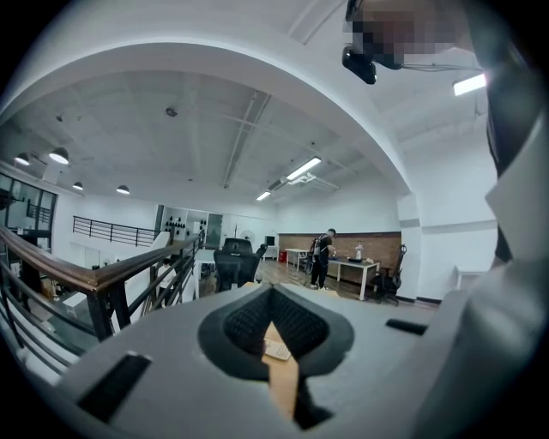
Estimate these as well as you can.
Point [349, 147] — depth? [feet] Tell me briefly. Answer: I'd estimate 7.9 ft.
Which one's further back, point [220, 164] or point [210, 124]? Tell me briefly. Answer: Point [220, 164], by depth.
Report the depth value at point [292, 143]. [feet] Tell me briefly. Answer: Point [292, 143] sits about 9.2 ft away.
